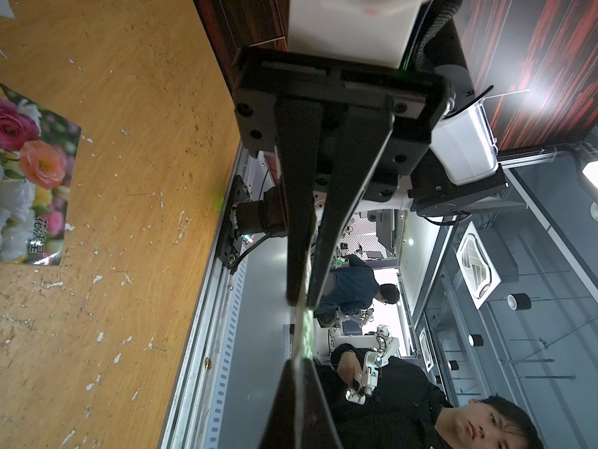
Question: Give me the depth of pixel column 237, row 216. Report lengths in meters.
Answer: 0.507 m

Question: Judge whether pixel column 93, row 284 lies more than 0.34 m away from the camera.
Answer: No

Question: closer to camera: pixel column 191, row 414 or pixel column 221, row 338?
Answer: Pixel column 191, row 414

